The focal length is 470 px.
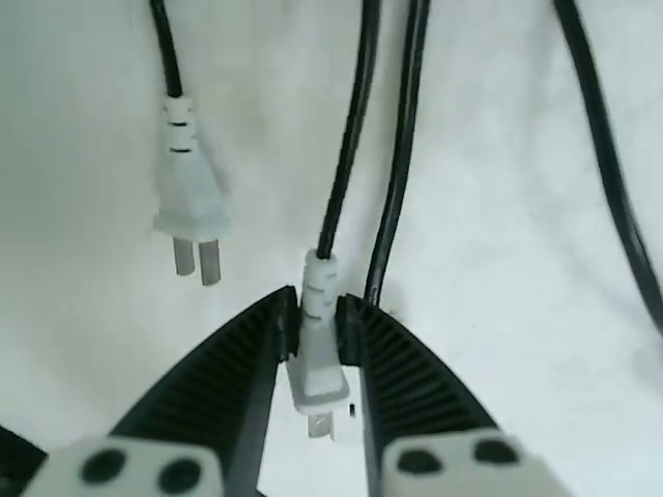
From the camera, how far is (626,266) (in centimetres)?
14.4

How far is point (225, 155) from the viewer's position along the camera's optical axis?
5.32 inches

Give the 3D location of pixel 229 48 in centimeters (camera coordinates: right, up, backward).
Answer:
(-2.8, 5.1, -11.9)

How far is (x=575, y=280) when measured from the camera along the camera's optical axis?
0.148 meters

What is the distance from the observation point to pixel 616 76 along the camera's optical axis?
0.373ft

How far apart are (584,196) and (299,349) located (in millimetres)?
91

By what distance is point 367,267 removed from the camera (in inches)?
6.01

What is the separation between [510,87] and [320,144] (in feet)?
0.168

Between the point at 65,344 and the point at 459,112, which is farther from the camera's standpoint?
the point at 65,344

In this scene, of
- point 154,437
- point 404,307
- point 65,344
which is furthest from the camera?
point 65,344

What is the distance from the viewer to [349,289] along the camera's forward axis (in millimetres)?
158

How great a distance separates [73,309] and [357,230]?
11.5 centimetres

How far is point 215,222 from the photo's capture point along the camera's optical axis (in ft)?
0.454

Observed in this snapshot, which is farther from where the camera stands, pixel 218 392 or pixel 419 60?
pixel 419 60

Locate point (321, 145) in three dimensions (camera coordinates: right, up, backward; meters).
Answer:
(-0.005, 0.029, -0.131)

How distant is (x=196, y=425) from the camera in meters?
0.085

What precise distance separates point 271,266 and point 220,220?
2.5 centimetres
